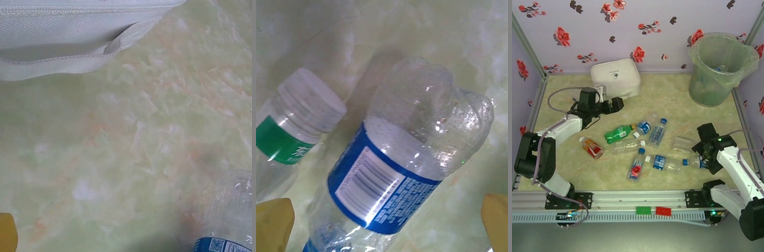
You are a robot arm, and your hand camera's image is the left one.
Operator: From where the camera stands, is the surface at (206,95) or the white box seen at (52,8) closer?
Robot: white box seen at (52,8)
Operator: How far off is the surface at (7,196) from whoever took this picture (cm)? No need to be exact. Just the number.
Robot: 20
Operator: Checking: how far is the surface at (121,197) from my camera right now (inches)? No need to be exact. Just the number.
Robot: 10
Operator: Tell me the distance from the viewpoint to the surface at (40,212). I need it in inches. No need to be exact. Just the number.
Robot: 8
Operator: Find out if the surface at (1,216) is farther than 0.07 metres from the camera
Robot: yes
